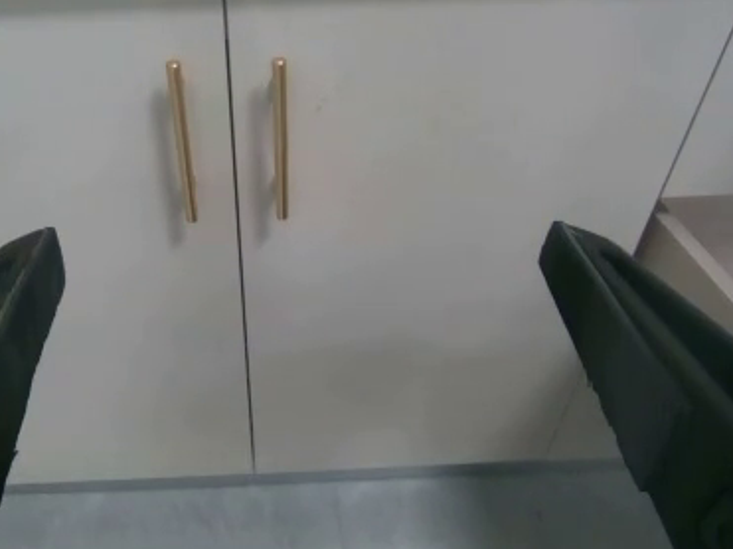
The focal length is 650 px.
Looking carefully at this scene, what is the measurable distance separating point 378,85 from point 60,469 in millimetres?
636

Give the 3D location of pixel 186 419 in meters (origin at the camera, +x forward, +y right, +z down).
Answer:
(0.771, -0.225, 0.182)

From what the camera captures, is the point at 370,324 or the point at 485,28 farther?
the point at 370,324

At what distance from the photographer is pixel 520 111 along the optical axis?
580mm

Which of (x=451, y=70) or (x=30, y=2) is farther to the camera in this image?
(x=451, y=70)

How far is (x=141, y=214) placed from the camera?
57.3 cm

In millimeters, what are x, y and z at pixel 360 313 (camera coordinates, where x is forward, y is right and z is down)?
(705, -10, 43)

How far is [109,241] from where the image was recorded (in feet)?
1.92

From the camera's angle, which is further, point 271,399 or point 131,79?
point 271,399

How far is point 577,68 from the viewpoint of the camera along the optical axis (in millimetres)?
564

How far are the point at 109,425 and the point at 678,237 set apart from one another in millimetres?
658

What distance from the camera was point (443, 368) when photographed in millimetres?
785

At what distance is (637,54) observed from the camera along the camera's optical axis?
0.57 metres

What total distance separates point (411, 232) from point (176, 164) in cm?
23.6

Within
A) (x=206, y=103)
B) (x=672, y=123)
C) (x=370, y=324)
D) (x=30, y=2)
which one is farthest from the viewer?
(x=370, y=324)

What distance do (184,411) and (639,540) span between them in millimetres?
677

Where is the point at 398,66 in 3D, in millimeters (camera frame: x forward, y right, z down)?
(531, 23, -168)

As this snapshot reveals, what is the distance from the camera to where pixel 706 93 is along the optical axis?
610 millimetres

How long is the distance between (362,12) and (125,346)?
16.63 inches

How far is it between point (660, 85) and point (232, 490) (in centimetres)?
76.0

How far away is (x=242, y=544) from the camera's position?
0.90 metres

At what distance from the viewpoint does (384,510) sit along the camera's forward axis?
3.152 feet

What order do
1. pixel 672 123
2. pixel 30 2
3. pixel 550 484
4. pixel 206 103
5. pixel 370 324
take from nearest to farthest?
pixel 30 2
pixel 206 103
pixel 672 123
pixel 370 324
pixel 550 484
